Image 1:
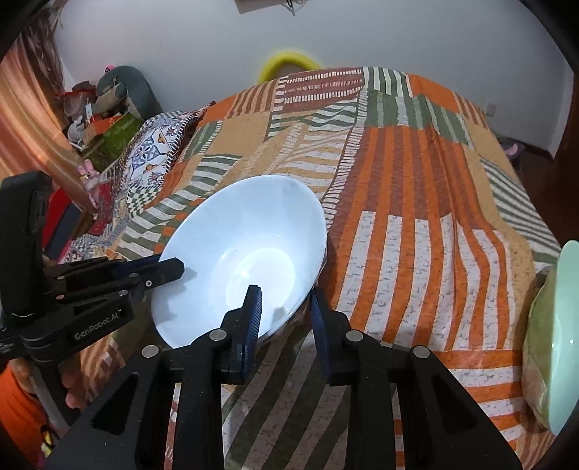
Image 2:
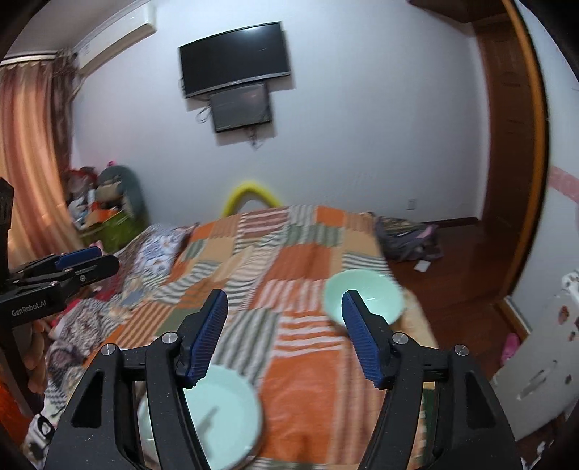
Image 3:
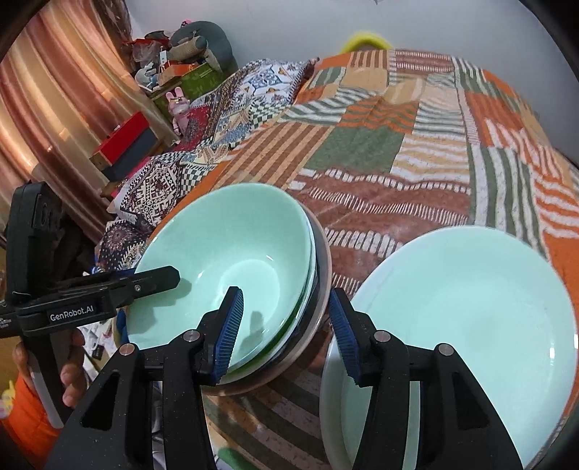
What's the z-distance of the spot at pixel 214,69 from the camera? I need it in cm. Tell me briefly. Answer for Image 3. About 111 centimetres from the camera.
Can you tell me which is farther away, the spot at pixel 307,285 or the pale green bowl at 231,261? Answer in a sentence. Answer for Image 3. It's the pale green bowl at 231,261.
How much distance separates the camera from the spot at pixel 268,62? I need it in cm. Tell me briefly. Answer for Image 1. 92 centimetres from the camera.
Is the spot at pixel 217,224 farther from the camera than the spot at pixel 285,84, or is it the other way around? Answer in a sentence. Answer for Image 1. It would be the spot at pixel 285,84.
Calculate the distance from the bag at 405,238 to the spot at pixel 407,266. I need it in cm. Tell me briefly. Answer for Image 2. Roughly 19 centimetres.
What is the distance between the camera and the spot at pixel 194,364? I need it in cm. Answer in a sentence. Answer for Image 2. It's about 7 centimetres away.
